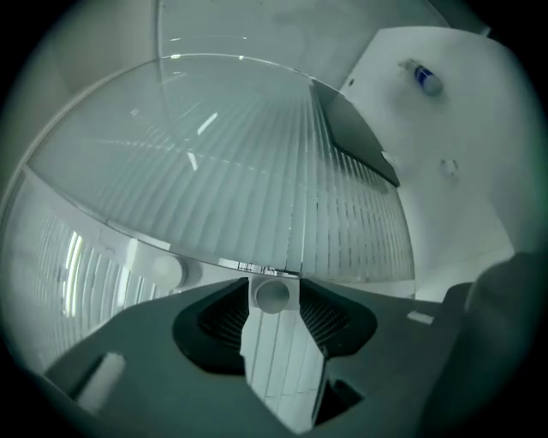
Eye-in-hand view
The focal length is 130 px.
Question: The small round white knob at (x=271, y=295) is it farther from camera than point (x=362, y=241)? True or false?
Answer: False

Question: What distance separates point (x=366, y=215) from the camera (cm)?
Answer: 22.1 cm

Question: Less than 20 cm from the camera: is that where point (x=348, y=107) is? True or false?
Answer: False

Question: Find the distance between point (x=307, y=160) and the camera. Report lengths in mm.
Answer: 238 mm

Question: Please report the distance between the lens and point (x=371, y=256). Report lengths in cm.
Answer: 18.8 cm

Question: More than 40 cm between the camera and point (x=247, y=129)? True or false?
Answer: False

